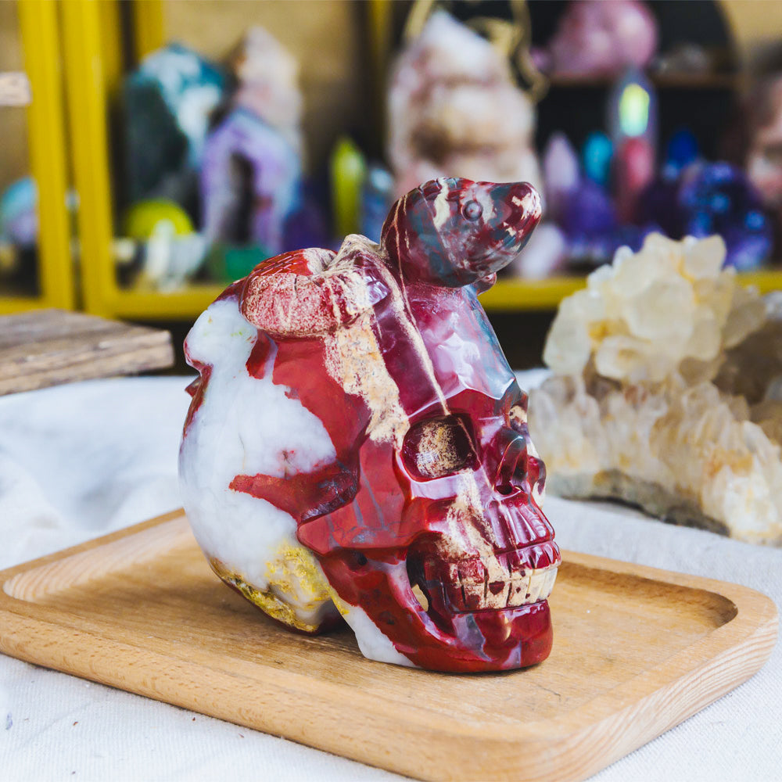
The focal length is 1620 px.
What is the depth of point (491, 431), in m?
0.458
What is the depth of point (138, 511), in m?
0.636
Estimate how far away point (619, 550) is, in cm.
59.2
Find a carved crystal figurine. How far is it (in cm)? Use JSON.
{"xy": [376, 441], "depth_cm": 44.6}
